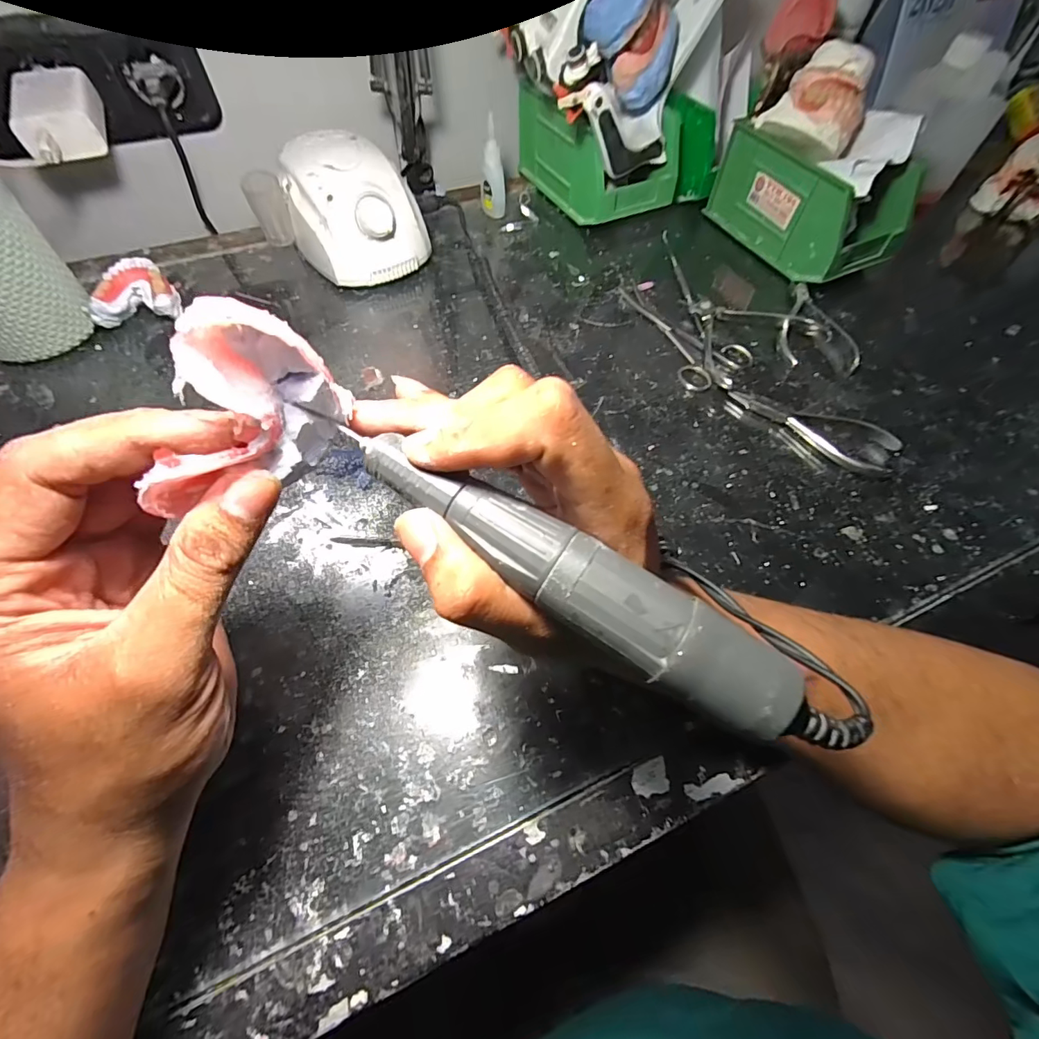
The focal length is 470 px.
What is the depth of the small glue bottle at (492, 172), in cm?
48.4
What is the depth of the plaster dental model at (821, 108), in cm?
41.7
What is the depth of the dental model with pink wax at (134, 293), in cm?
40.5
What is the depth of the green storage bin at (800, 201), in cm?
47.1
